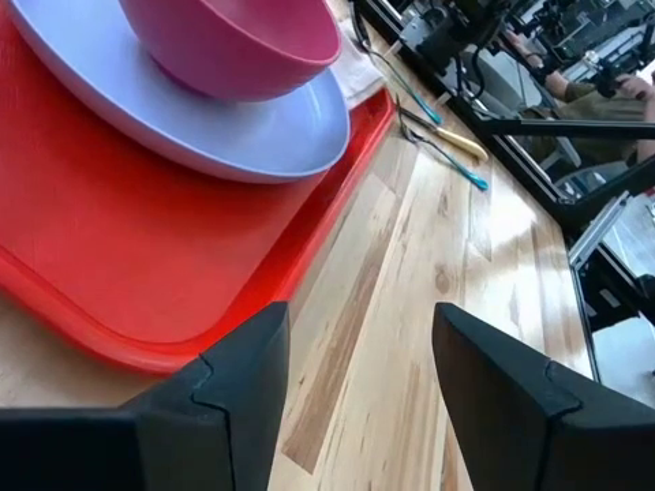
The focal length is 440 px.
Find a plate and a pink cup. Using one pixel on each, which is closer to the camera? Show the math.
Plate: pixel (274, 141), depth ≈ 32.6 cm
Pink cup: pixel (244, 48), depth ≈ 23.0 cm
Depths: 23.0 < 32.6
Answer: pink cup
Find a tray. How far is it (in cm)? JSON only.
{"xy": [143, 251], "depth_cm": 21.8}
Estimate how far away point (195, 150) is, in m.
0.227
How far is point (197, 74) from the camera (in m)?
0.252
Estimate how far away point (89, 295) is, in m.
0.190
